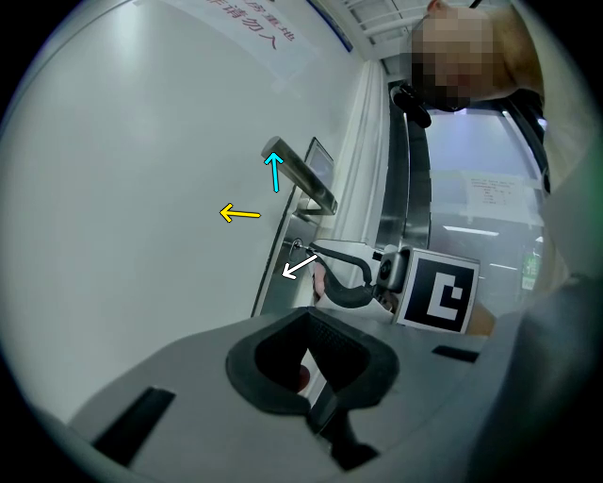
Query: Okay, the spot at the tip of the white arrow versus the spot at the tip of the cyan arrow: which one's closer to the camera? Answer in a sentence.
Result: Looking at the spot at the tip of the white arrow and the spot at the tip of the cyan arrow, what sits nearer the lens is the spot at the tip of the cyan arrow.
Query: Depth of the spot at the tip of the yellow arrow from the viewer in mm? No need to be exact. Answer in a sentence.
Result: The camera's distance to the spot at the tip of the yellow arrow comes out to 153 mm.
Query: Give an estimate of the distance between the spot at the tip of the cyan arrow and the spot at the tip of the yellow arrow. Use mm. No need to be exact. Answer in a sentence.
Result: The straight-line distance between the spot at the tip of the cyan arrow and the spot at the tip of the yellow arrow is 89 mm.
